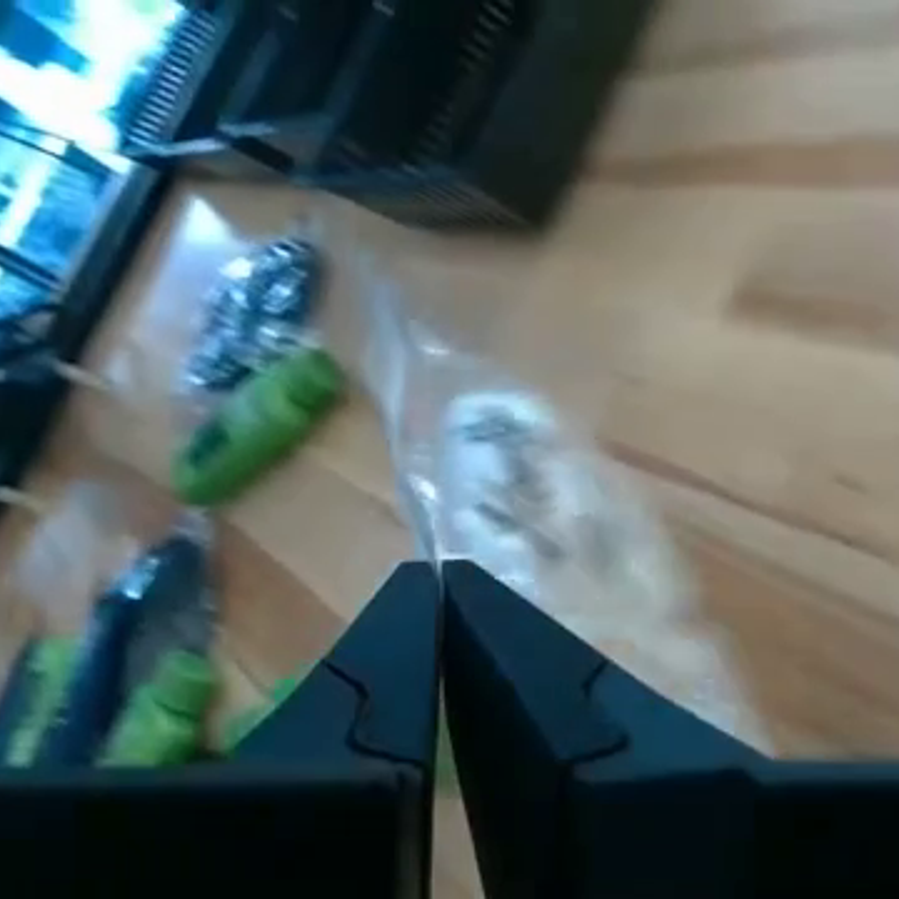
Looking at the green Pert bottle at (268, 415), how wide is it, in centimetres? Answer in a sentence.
From the image, the width of the green Pert bottle at (268, 415) is estimated at 3.7cm.

